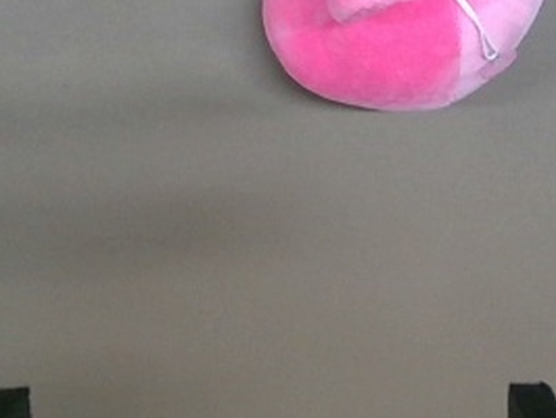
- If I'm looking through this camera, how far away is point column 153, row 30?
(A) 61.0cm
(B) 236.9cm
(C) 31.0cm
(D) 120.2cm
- A
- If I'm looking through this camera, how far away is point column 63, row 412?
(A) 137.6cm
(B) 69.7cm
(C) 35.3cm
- B
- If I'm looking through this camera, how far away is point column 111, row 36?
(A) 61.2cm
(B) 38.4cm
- A
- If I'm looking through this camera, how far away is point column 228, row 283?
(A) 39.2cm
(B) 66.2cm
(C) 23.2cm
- B
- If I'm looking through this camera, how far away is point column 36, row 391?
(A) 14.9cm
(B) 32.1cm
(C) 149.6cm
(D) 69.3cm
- D
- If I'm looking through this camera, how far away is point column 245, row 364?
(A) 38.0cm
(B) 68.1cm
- B
